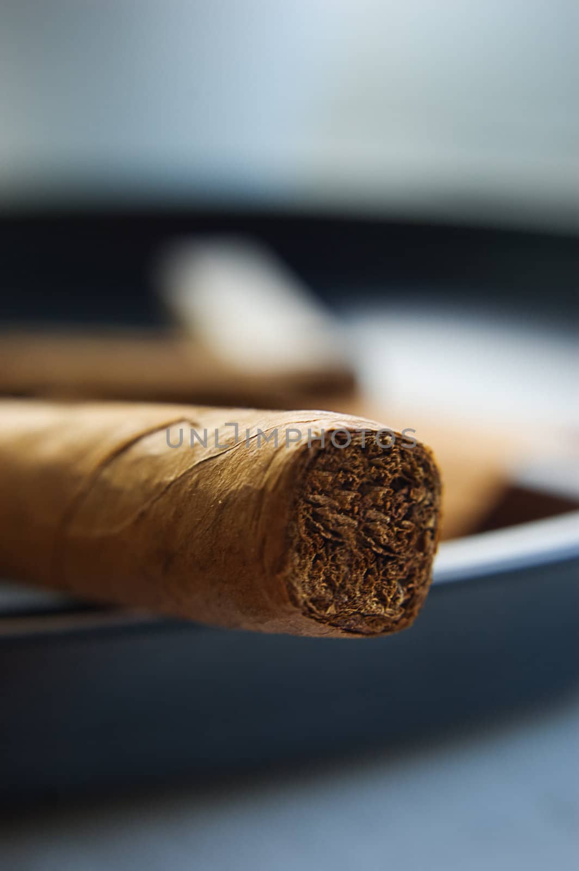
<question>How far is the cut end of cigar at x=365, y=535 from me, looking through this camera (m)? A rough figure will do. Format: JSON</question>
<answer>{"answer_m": 0.13}</answer>
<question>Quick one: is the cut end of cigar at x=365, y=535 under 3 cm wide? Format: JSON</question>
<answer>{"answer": true}</answer>
